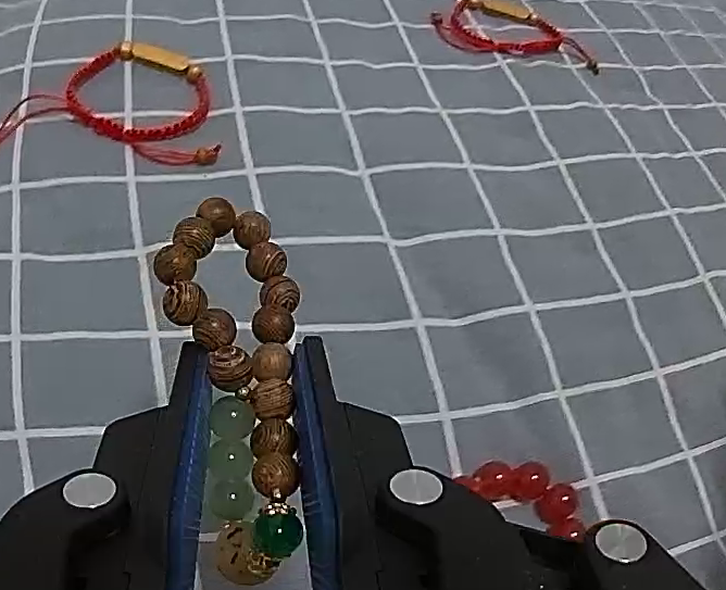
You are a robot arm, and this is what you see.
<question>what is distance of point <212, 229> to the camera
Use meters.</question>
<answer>0.127m.</answer>
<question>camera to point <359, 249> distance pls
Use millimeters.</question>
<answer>260mm.</answer>
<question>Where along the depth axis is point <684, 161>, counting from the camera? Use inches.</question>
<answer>13.0in.</answer>
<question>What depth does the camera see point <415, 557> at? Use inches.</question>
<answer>2.9in.</answer>
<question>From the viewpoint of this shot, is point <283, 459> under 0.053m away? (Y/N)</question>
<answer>N.</answer>
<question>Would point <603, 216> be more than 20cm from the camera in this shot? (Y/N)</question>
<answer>Y.</answer>
